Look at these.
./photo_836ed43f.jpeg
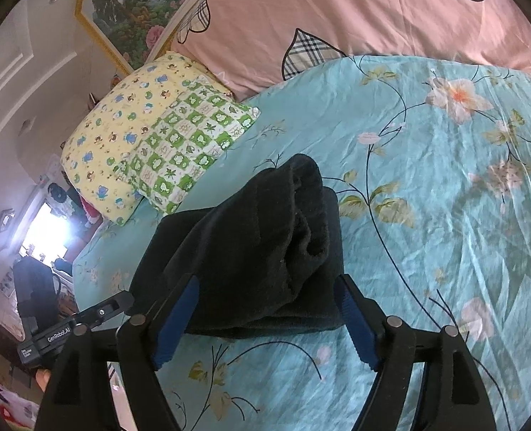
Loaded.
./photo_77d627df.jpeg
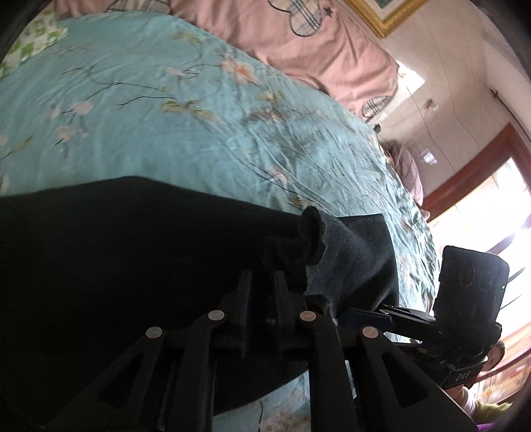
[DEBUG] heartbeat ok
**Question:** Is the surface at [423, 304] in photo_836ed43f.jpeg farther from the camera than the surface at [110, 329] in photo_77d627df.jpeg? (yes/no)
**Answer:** yes

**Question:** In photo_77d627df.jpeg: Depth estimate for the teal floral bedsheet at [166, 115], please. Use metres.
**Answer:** 0.191

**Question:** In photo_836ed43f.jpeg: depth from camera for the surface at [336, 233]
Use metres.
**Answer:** 0.164

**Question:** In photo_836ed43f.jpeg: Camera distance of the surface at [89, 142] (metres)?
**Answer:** 0.452

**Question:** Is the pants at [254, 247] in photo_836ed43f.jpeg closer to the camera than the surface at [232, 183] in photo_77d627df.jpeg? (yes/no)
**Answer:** yes

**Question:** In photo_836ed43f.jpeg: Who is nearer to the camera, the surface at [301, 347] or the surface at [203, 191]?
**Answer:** surface at [301, 347]

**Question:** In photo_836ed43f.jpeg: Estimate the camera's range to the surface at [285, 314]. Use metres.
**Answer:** 0.141

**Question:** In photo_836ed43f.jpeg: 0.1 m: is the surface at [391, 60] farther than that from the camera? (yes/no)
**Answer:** yes

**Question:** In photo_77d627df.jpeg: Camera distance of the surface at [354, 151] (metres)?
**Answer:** 0.448

